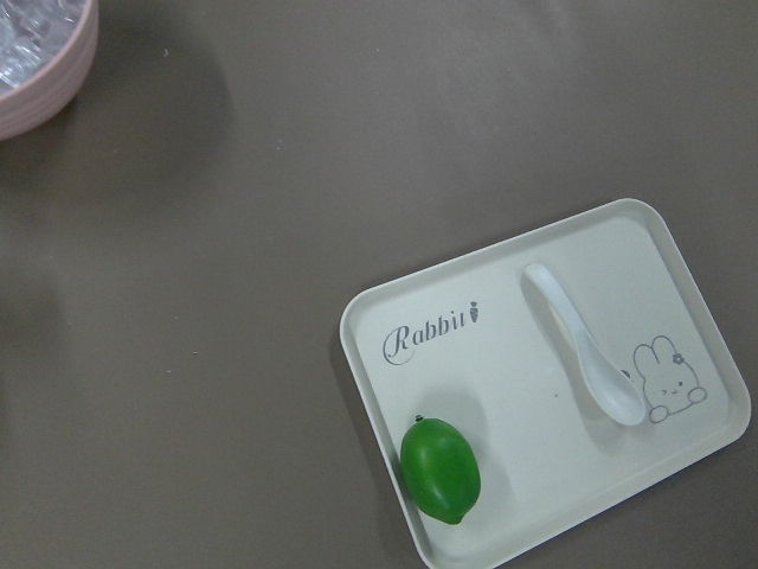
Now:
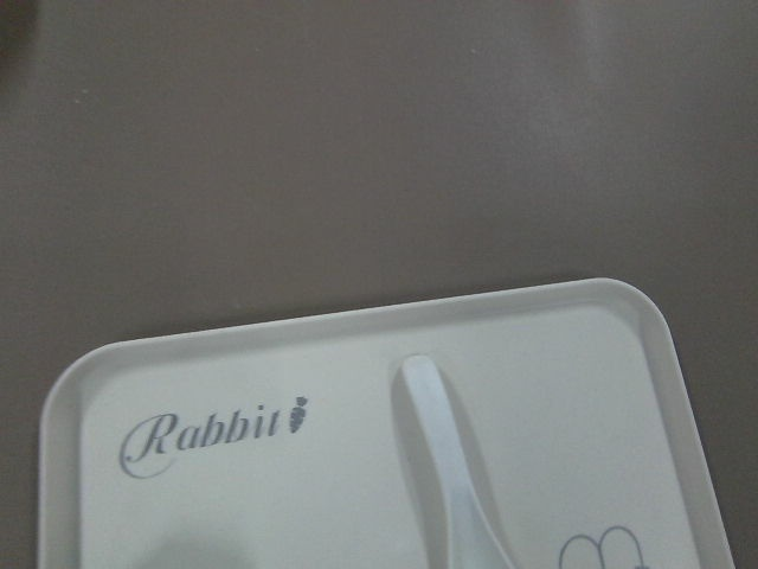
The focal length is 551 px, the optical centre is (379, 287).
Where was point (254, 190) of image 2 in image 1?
[407, 184]
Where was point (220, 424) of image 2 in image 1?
[433, 326]
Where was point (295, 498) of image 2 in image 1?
[486, 357]
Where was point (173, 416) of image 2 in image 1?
[405, 327]
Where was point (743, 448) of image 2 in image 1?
[715, 281]
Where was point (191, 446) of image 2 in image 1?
[421, 341]
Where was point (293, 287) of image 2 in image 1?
[448, 239]
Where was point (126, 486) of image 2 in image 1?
[393, 370]
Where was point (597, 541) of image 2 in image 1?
[650, 345]
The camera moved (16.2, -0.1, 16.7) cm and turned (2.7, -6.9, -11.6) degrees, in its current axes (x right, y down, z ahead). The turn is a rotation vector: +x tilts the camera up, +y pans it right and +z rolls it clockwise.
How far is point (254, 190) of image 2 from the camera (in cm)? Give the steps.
In image 1: (407, 184)
Lens distortion: small
With the camera's turn undone = (407, 184) rotated by (-2.7, 6.9, 11.6) degrees = (491, 224)
Disparity in x = 491 − 254 = 237 px
Pixels from centre = 491 − 379 = 112 px
Depth = (focal length × move right − pixels from centre × move ahead) ÷ disparity = (551 × 16.2 − 112 × 16.7) ÷ 237 = (8926.2 − 1870.4) ÷ 237 = 7055.8 ÷ 237 = 29.8 cm
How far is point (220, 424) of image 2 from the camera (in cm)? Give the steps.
In image 1: (433, 326)
Lens distortion: small
With the camera's turn undone = (433, 326) rotated by (-2.7, 6.9, 11.6) degrees = (489, 370)
Disparity in x = 489 − 220 = 269 px
Pixels from centre = 489 − 379 = 110 px
Depth = (focal length × move right − pixels from centre × move ahead) ÷ disparity = (551 × 16.2 − 110 × 16.7) ÷ 269 = (8926.2 − 1837) ÷ 269 = 7089.2 ÷ 269 = 26.4 cm
